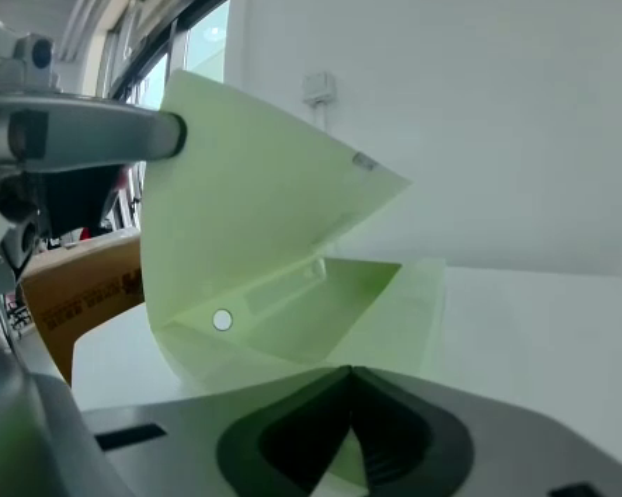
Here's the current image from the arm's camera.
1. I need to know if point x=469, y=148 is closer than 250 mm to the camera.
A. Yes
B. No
B.
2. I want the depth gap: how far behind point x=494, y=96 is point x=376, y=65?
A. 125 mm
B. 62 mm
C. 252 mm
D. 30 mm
A.
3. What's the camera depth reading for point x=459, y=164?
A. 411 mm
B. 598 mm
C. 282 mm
A.
